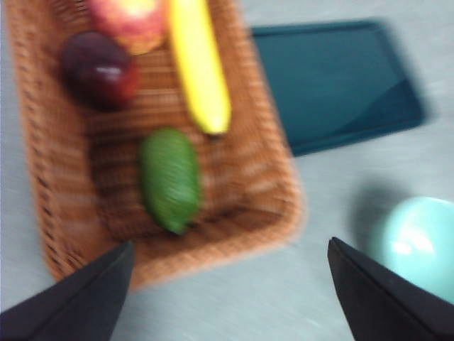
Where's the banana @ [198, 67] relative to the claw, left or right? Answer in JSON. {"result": "left"}
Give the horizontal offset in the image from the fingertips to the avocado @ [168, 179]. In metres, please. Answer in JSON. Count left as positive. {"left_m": 0.051}
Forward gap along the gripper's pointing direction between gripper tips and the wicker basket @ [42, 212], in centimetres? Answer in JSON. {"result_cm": 9.2}
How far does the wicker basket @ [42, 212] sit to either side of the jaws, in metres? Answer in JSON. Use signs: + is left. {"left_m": 0.130}
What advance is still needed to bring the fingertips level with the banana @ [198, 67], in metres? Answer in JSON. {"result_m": 0.209}
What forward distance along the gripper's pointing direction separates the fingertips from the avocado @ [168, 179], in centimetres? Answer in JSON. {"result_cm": 13.1}
